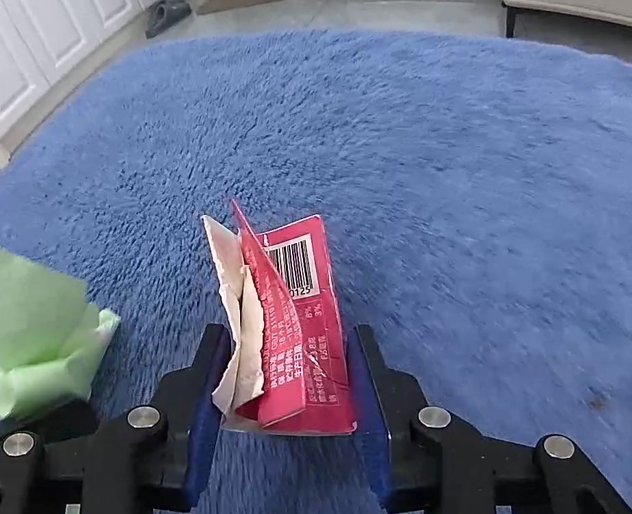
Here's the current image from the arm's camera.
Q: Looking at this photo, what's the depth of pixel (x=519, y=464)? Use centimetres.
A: Looks like 6.7cm.
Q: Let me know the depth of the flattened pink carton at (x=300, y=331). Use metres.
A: That's 0.110m.
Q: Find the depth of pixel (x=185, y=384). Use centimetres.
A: Somewhere near 9.0cm.
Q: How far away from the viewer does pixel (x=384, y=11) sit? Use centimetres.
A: That's 138.0cm.
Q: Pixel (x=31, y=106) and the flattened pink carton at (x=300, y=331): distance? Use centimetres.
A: Somewhere around 188.9cm.
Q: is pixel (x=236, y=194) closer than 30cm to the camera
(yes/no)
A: Yes
